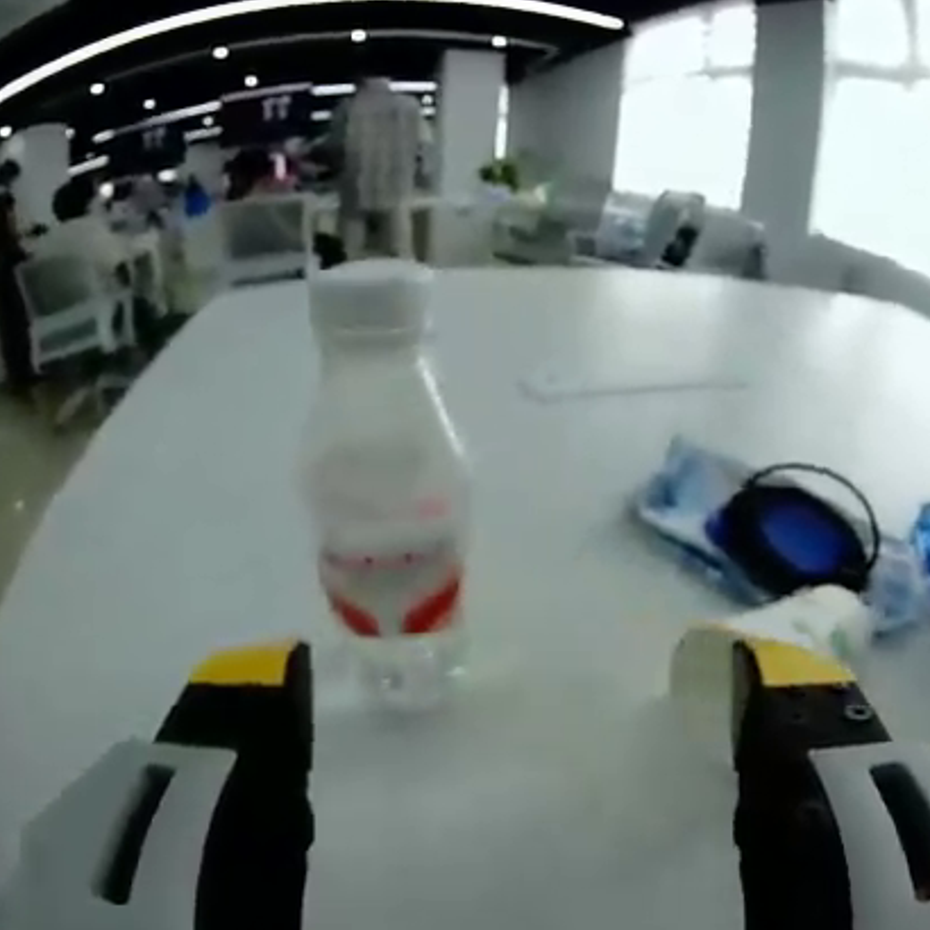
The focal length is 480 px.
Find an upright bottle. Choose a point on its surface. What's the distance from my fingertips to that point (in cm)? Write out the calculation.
Where the fingertips would meet: at (505, 631), depth ≈ 12.4 cm
Upright bottle: at (379, 486), depth ≈ 12.0 cm
Forward = object depth − fingertip depth = 12.0 − 12.4 = -0.4 cm
Right of the fingertips ≈ -3.2 cm
Down from the fingertips ≈ -4.0 cm
Straight-line distance = √(forward² + right² + down²) = √((-0.4)² + (-3.2)² + (-4.0)²) = 5.1 cm
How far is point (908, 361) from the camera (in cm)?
73.2
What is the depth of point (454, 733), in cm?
17.7
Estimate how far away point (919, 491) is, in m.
0.345
